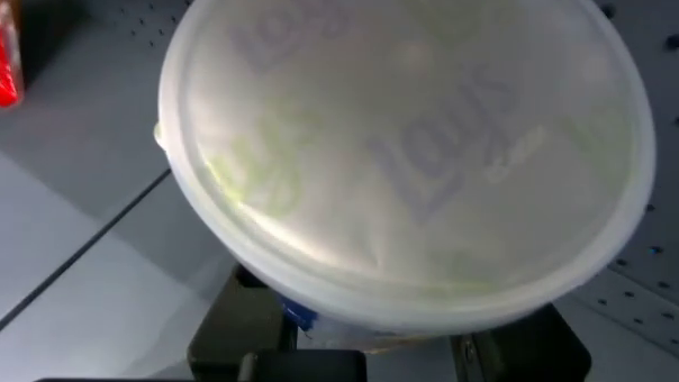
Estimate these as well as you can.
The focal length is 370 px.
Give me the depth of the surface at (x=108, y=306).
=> Approximately 25.2 cm
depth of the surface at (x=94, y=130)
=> Approximately 32.5 cm
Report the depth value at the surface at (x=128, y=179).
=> Approximately 30.3 cm
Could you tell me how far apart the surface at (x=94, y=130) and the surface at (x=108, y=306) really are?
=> Approximately 16.4 cm
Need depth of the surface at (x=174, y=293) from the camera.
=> Approximately 26.0 cm
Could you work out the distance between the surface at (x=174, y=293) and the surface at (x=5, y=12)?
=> Approximately 27.1 cm
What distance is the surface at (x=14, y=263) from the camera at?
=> Approximately 26.0 cm
